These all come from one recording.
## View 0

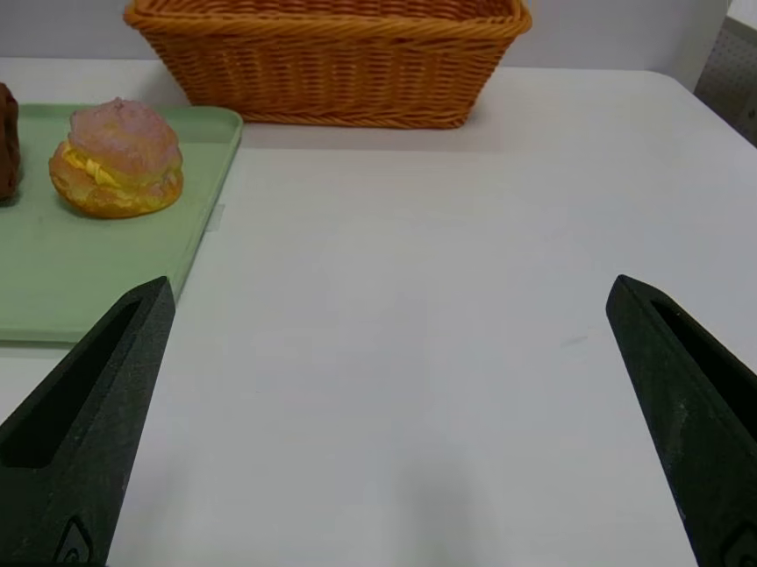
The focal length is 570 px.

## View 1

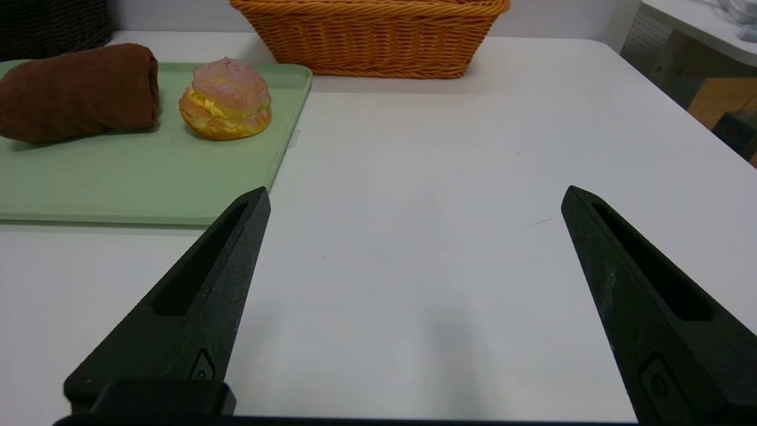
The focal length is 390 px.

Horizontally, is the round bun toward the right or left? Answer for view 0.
Left
